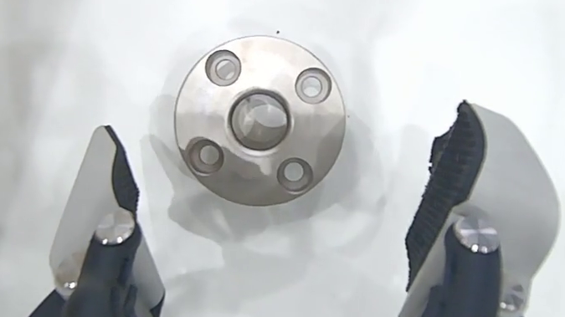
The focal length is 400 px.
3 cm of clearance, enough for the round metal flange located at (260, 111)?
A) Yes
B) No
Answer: B
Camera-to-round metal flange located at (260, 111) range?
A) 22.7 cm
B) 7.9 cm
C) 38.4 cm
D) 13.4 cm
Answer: D
